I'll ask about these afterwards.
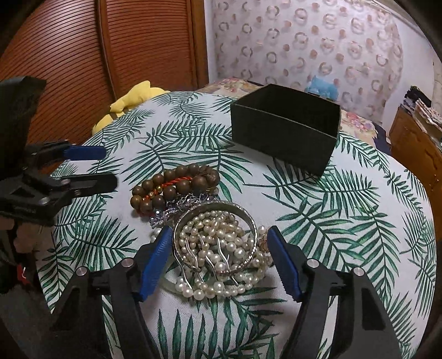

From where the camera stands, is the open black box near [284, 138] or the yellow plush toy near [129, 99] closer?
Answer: the open black box
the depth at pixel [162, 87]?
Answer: ~973 millimetres
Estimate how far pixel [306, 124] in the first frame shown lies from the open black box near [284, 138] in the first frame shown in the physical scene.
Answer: ~116 millimetres
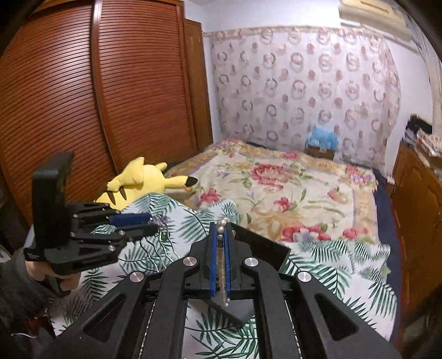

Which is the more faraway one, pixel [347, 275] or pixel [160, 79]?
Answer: pixel [160, 79]
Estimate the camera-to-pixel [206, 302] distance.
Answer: ~220 millimetres
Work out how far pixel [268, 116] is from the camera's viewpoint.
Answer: ~1842 millimetres
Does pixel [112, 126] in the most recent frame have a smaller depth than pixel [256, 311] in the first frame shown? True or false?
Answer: false
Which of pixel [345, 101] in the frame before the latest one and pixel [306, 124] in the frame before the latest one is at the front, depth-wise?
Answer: pixel [306, 124] in the frame before the latest one
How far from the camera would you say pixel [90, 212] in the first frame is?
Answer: ~164 millimetres
